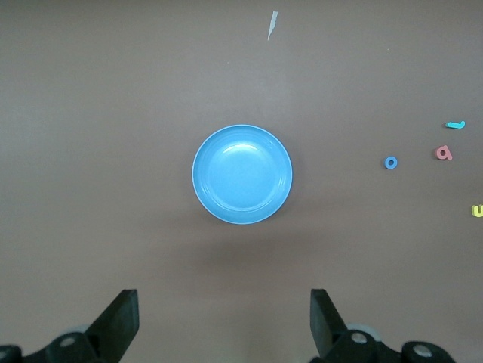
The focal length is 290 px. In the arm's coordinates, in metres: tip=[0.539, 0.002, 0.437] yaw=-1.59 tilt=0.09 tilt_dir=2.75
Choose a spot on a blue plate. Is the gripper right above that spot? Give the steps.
Blue plate: at (243, 174)
Where the gripper would land: (246, 178)
Gap right in the picture ≈ -0.006 m
Gap up in the picture ≈ 0.008 m
Picture right, in the arm's axes = (cos(yaw), sin(yaw)) = (cos(-1.59), sin(-1.59)) = (-0.019, -1.000)
Picture up, in the arm's axes = (-sin(yaw), cos(yaw)) = (1.000, -0.019)
Move = gap right * picture right + gap up * picture up = -0.006 * (-0.019, -1.000) + 0.008 * (1.000, -0.019) = (0.008, 0.006) m
New position = tip + move = (0.539, 0.002) + (0.008, 0.006) = (0.547, 0.008) m
Distance to move = sqrt(0.008^2 + 0.006^2) = 0.010 m
Lined up (within 0.02 m)? 0.010 < 0.02, so yes
